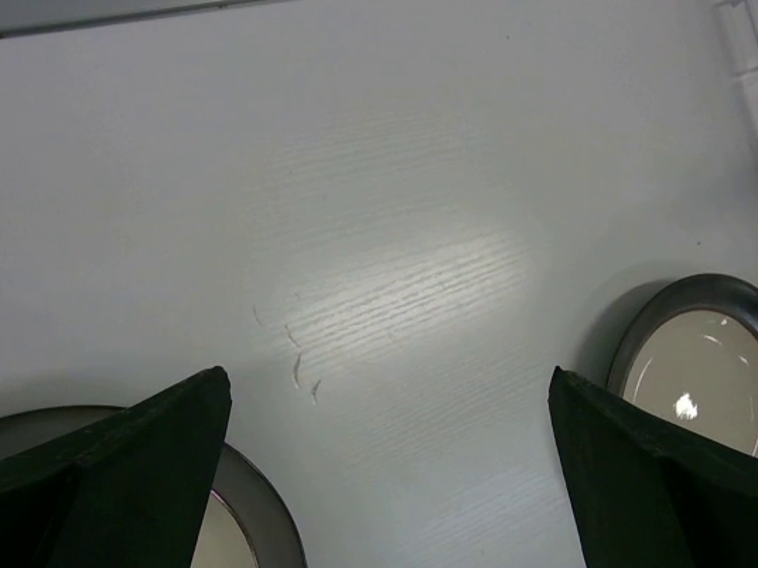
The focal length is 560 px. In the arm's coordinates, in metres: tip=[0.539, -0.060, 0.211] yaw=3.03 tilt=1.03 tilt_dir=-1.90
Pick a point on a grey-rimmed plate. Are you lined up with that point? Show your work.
Grey-rimmed plate: at (729, 296)
Spot straight below the gripper: (293, 383)
Offset right in the picture ≈ 0.329 m
Offset up in the picture ≈ 0.063 m
Picture right, in the arm's axes = (cos(yaw), sin(yaw)) = (cos(3.03), sin(3.03)) = (-0.994, 0.111)
Picture up, in the arm's axes = (-sin(yaw), cos(yaw)) = (-0.111, -0.994)
Move = offset right * picture right + offset up * picture up = 0.329 * (-0.994, 0.111) + 0.063 * (-0.111, -0.994) = (-0.334, -0.026) m
Target = tip + move = (0.539, -0.060) + (-0.334, -0.026) = (0.205, -0.086) m
Distance to move = sqrt((-0.334)^2 + (-0.026)^2) = 0.335 m
Lined up (within 0.02 m)? 0.335 >= 0.02, so no
